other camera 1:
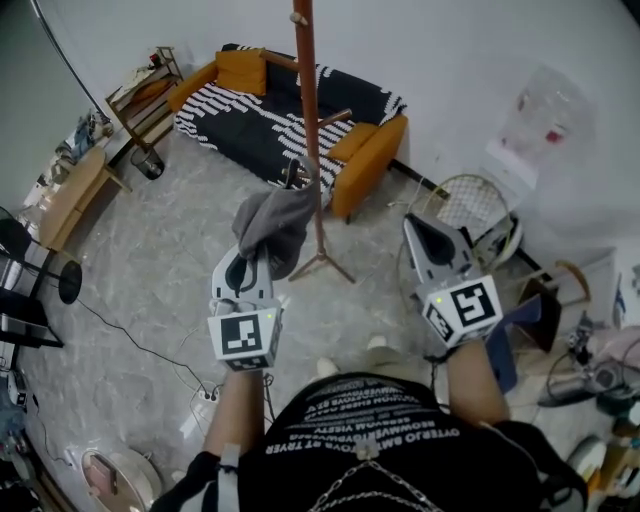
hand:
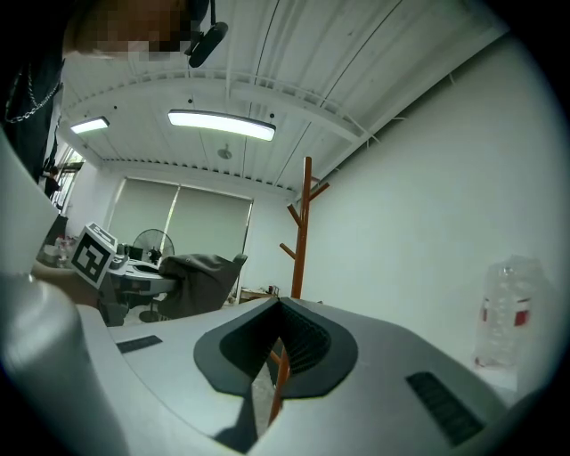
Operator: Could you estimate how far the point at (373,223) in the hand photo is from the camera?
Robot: 115 centimetres
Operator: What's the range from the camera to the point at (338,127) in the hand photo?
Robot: 117 centimetres
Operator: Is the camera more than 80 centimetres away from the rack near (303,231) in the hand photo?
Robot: no
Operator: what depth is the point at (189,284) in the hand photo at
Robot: 19 centimetres
